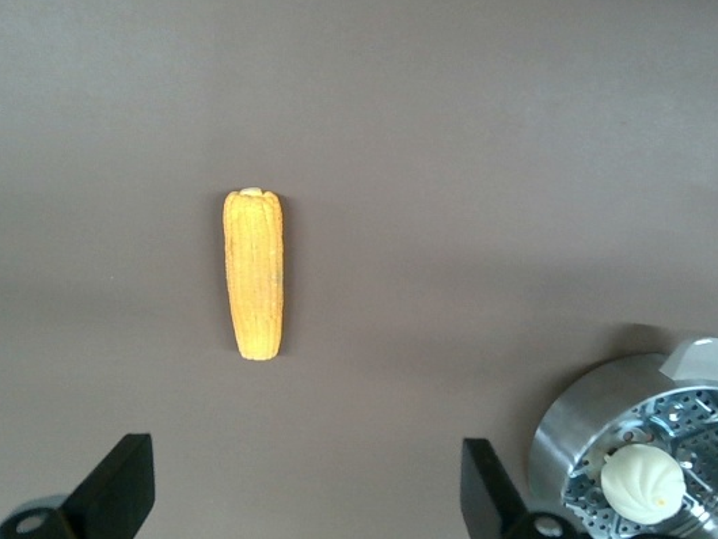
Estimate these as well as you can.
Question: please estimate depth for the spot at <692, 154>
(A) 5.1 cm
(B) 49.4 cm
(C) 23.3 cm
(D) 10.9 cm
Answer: (B)

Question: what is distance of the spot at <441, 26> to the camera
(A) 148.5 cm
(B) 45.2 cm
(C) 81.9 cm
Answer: (B)

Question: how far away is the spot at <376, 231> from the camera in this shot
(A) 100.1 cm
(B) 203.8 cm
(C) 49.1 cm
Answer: (C)

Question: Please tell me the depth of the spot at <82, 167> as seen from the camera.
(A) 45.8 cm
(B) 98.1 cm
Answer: (A)

